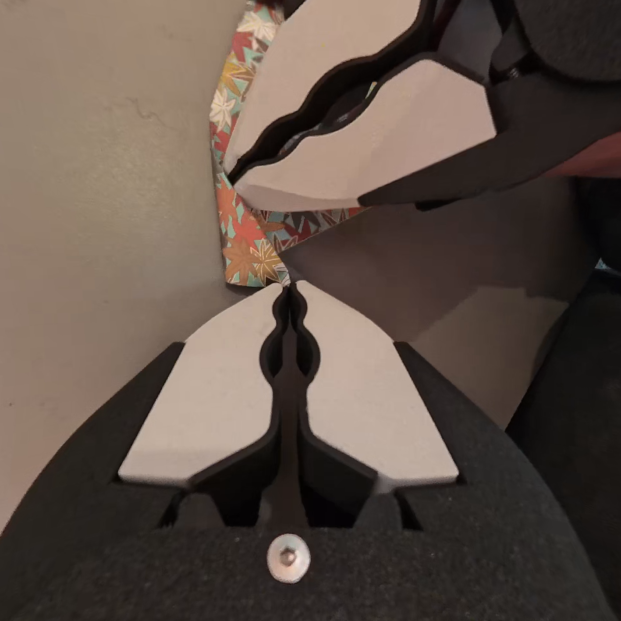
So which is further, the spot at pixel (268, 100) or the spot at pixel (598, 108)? The spot at pixel (268, 100) is the farther one.
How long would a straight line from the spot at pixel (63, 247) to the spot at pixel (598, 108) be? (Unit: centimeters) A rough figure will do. About 16 cm.
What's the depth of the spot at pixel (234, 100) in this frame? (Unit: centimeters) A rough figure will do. About 15 cm.
